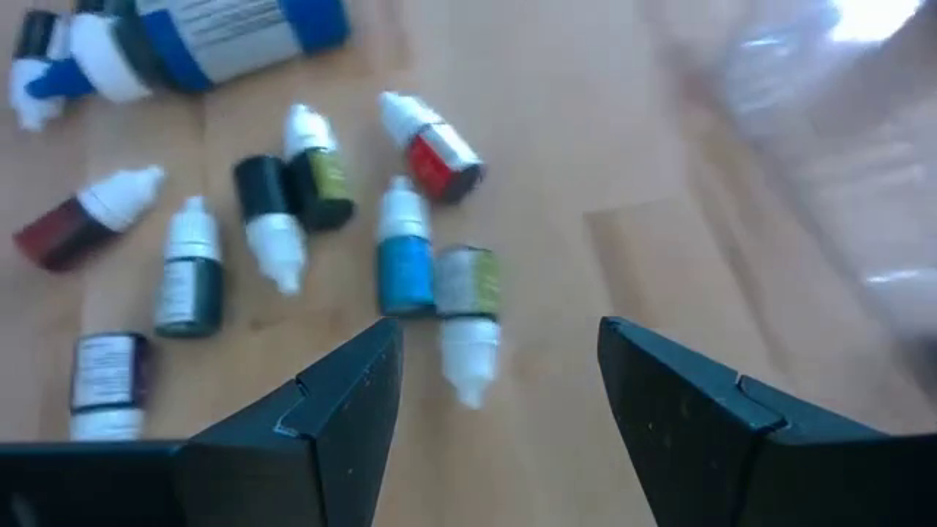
Which way does the white cap located at 119,198 slide in the picture if it's pulled toward the blue bottle located at 404,246, right or left?
right
If the robot visits the white cap located at 119,198 first and then the blue bottle located at 404,246, which way does it travel between them, right or left?
right
